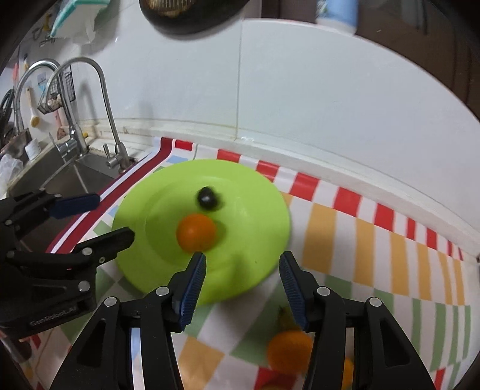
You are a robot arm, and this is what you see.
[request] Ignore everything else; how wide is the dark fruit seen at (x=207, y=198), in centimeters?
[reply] 2.4
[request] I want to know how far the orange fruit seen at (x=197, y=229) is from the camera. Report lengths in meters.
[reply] 0.181
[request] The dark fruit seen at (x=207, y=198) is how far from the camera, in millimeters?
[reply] 224
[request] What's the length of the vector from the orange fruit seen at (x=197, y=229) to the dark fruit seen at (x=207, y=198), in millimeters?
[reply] 55
